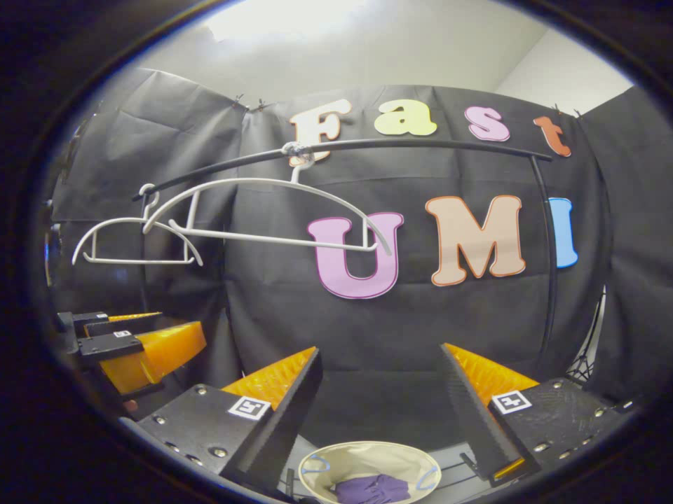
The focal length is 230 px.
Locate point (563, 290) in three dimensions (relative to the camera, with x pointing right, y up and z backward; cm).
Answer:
(80.4, -15.5, -48.3)

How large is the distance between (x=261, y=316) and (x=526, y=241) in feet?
3.120

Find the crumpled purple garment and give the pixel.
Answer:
[369,488]

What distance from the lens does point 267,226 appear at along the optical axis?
0.766m

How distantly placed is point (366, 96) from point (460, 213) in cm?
71.4

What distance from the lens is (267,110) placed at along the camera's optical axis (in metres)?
0.871

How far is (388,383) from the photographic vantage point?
2.034 ft

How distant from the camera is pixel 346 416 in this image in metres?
0.629

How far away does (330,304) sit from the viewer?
0.708 meters

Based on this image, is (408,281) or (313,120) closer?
(408,281)

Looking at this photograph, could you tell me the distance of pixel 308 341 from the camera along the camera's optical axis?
2.314ft

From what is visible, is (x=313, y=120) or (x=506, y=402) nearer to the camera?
(x=506, y=402)

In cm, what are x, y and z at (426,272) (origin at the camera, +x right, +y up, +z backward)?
(27.1, -7.1, -63.7)

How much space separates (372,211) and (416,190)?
15.9 cm

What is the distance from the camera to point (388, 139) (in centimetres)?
32.7

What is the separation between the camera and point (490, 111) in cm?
62.5

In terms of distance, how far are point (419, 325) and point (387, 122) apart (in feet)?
2.753

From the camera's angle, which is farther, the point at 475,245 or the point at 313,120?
the point at 313,120
